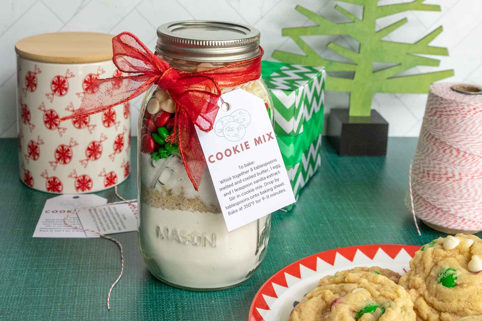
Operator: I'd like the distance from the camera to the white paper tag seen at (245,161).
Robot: 52.9 cm
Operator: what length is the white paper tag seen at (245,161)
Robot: 8.3 cm
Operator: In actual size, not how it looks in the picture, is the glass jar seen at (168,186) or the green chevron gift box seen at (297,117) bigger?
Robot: The glass jar
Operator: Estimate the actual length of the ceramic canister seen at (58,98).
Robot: 12.9 cm
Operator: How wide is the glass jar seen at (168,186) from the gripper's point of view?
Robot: 8.9 cm
